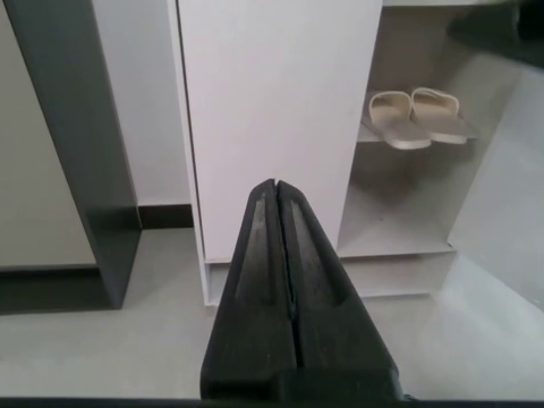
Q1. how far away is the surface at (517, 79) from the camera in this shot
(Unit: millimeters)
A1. 552 mm

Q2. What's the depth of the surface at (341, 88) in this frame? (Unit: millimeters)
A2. 514 mm

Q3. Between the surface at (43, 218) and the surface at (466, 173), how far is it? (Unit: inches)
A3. 28.1 in

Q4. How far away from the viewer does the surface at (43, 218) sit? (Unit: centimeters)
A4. 58.0 cm

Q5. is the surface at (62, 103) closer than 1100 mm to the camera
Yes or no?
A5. yes

